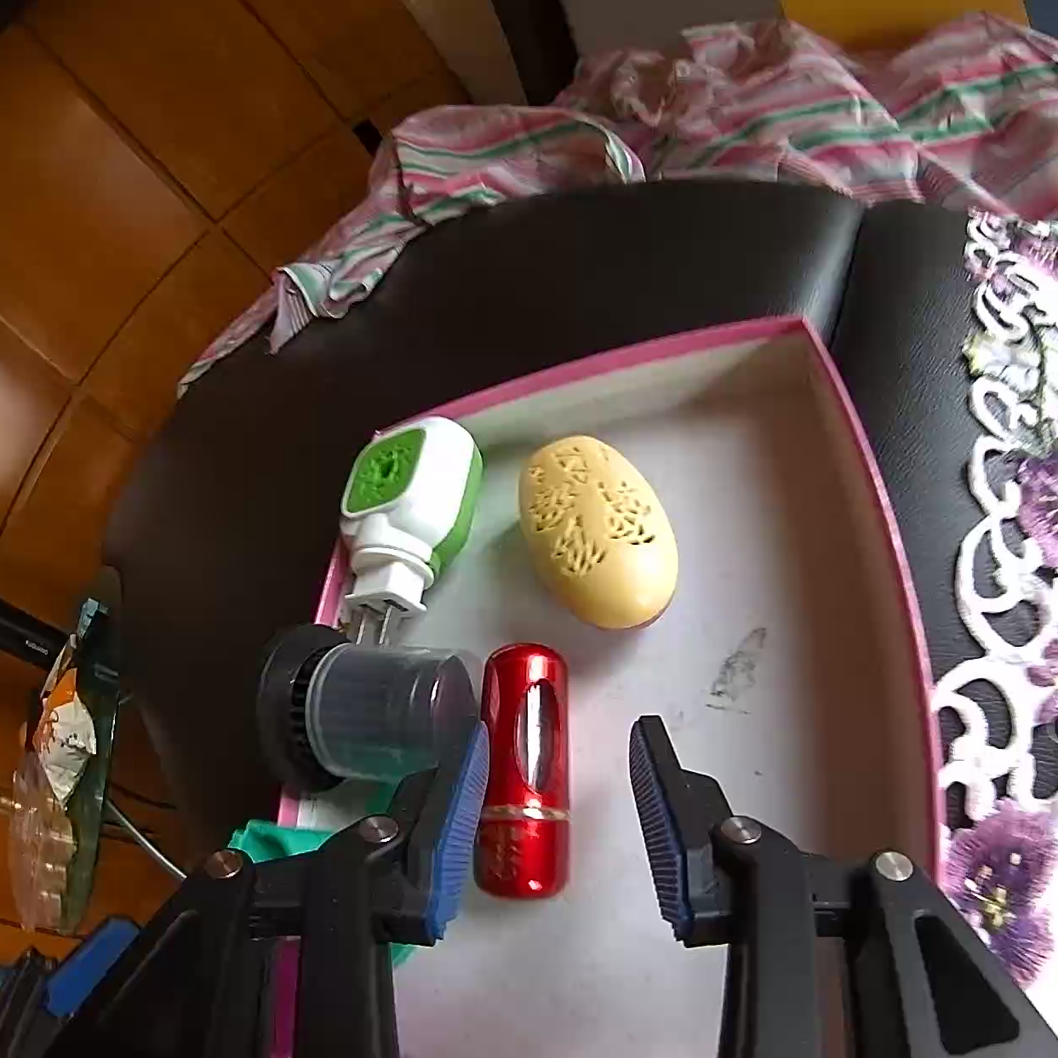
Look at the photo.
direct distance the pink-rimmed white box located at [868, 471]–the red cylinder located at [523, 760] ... 12 cm
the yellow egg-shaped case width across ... 4 cm
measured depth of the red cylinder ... 13 cm
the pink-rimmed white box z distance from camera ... 12 cm
